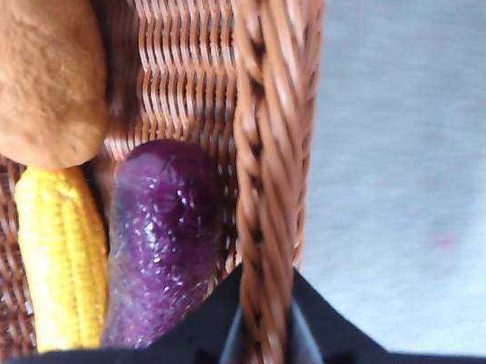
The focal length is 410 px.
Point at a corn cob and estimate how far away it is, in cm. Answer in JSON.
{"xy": [59, 259], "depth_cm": 19.5}
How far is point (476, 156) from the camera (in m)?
0.230
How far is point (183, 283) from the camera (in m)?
0.147
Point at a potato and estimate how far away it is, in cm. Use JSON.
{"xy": [32, 69], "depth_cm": 16.4}
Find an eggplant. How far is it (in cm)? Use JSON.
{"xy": [162, 241], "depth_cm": 13.9}
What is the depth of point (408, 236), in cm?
25.0
